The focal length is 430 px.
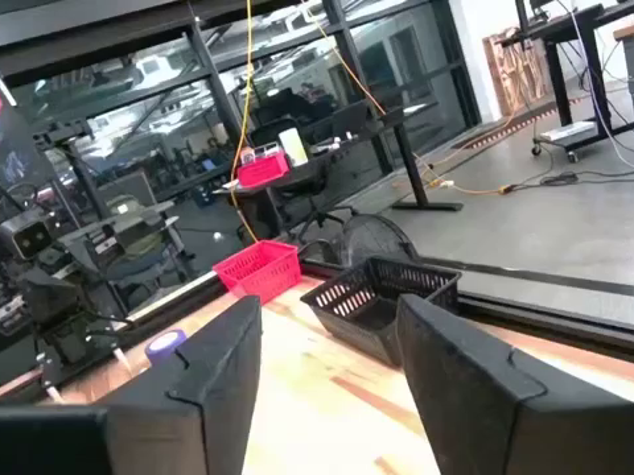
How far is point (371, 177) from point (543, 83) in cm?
266.2

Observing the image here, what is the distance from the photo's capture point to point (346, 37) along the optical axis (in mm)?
4677

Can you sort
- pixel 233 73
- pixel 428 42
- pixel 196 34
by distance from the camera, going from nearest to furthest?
pixel 196 34, pixel 233 73, pixel 428 42

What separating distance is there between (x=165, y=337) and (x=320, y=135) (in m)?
2.49

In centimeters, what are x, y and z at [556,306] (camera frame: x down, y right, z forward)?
(28.6, 98.6, 180.2)

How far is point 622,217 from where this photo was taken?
7.518 feet

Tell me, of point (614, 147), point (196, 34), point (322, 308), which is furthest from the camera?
point (196, 34)

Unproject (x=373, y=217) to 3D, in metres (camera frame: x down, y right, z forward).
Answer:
(-0.096, 0.260, 2.017)

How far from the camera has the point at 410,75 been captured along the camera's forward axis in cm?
521.7

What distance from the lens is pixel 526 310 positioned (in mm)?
393

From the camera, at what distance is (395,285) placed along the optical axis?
51.9 cm

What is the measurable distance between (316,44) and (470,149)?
6.727 ft

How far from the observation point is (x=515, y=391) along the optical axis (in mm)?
62

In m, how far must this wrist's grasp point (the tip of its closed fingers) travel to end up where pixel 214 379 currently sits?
0.05

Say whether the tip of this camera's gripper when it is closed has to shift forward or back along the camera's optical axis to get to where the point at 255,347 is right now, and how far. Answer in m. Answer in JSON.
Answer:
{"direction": "back", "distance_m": 0.017}

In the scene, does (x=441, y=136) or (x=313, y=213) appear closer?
(x=313, y=213)

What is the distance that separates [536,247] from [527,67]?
4.23 m

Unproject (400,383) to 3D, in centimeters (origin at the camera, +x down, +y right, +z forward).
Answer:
(13.1, 7.5, 38.8)

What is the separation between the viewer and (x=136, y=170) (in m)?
3.78

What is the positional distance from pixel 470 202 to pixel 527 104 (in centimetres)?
310.8

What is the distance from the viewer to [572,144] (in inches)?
131.32

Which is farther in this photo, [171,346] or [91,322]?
[91,322]

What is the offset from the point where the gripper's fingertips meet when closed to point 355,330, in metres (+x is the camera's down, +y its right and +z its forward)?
(0.077, 0.035, 0.330)

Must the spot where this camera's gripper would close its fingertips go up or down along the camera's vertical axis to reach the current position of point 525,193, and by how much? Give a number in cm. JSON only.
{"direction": "up", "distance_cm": 33.3}

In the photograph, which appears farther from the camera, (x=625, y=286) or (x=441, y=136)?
(x=441, y=136)

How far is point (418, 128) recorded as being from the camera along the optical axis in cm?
536.4

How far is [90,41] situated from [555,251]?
3.64 meters
